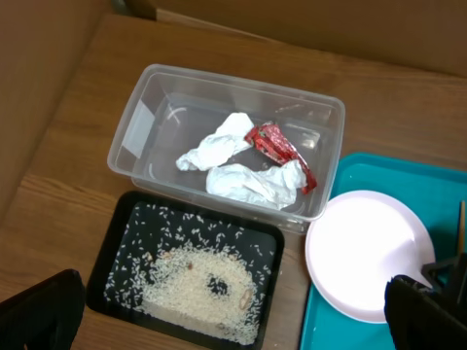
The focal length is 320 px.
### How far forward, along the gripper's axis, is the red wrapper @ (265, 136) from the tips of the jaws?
That'd be 42.1 centimetres.

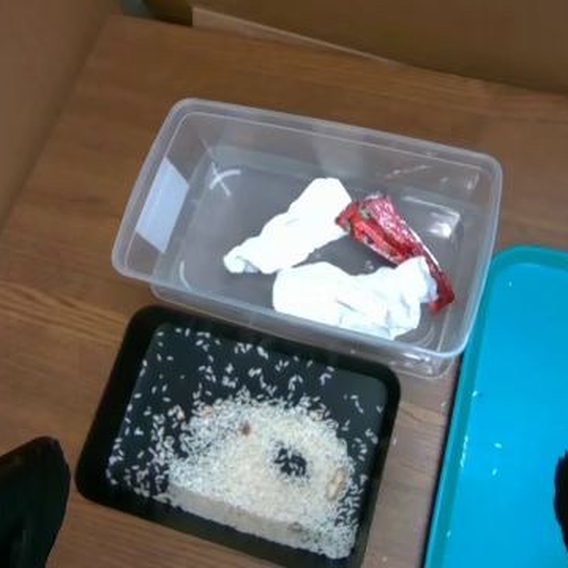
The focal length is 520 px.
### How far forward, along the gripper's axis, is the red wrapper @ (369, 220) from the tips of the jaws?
That'd be 41.5 centimetres.

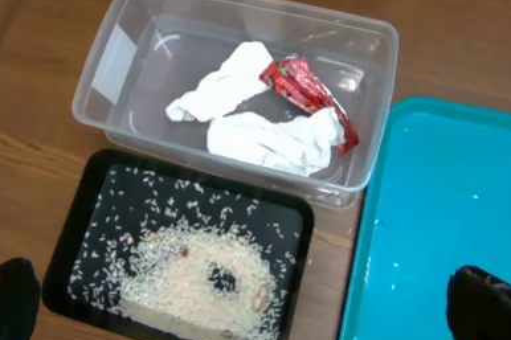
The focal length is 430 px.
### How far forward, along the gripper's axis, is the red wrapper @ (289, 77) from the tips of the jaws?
That'd be 41.7 centimetres.

